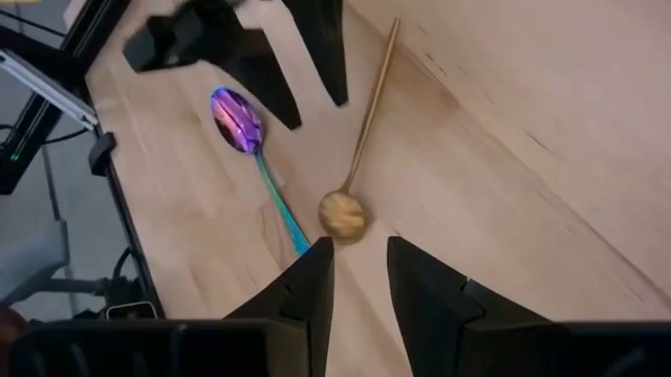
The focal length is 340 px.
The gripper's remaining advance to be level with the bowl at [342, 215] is 13 centimeters.
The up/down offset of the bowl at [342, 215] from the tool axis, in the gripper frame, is 5 centimeters down.
